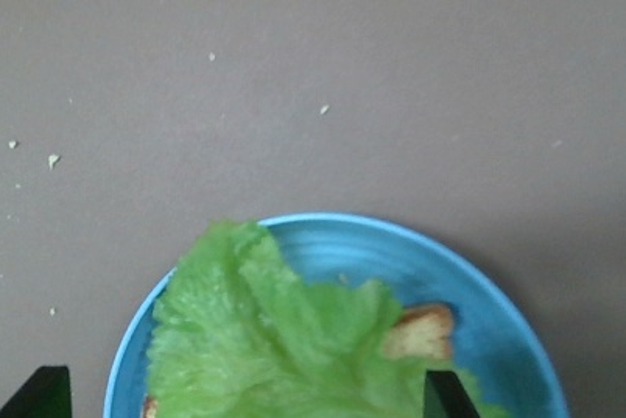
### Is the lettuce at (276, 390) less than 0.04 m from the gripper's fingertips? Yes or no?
no

